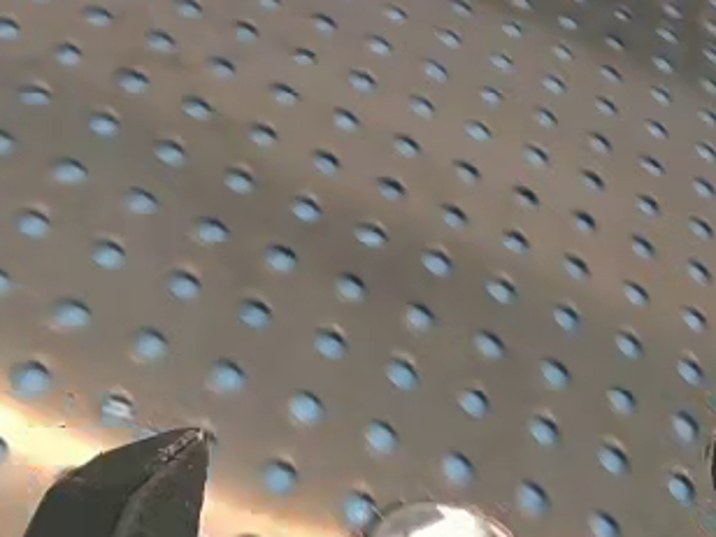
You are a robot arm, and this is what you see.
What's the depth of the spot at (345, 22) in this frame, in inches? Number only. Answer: 10.7
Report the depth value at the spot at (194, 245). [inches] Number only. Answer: 8.0
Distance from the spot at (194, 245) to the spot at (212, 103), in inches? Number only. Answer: 1.9
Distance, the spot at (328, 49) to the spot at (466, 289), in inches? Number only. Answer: 3.3
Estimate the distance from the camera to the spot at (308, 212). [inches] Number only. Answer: 8.8
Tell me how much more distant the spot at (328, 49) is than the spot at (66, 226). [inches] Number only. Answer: 2.6
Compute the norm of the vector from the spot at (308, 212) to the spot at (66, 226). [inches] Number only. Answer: 2.3
